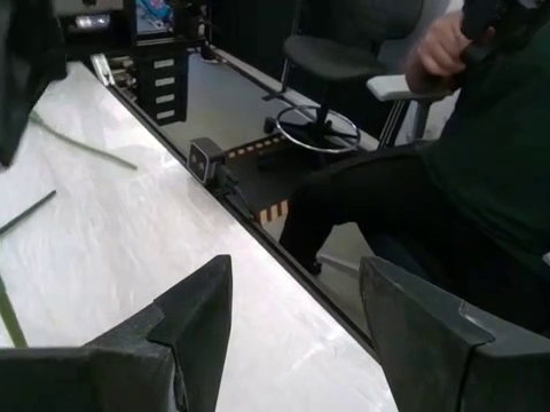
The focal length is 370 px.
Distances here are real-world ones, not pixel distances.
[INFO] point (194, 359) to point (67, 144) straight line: 20.7 inches
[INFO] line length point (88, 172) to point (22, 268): 6.2 inches
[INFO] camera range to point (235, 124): 88.5 inches
